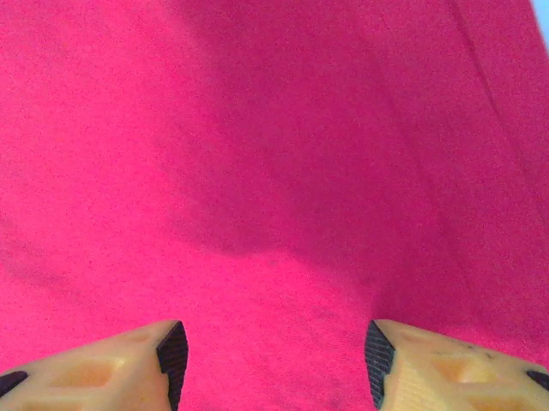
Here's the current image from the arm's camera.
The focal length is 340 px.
Would you say the point at (x=184, y=201) lies more than 0.28 m from where the camera is? Yes or no?

No.

Find the distance between the point at (x=230, y=226) and the camera. [metres] Leave out the unit.

0.112

Relative to the camera, is the point at (x=254, y=296) farther off than the point at (x=435, y=145)? Yes or no?

Yes.

Distance between the point at (x=184, y=201) and the point at (x=96, y=71) please
[metres] Leave out the unit.

0.054

How far apart, point to point, are the point at (x=295, y=302) and the point at (x=153, y=14) (metres)? Leave out the unit.

0.102

What's the spatial distance between the point at (x=230, y=226) and the point at (x=254, y=296) (metres)? Leave out the unit.

0.026

What's the depth of the point at (x=96, y=71) in this frame (metres)? Leave out the unit.

0.114

Please verify whether the lens is less than 0.2 m from the point at (x=153, y=14). Yes or no?

Yes.

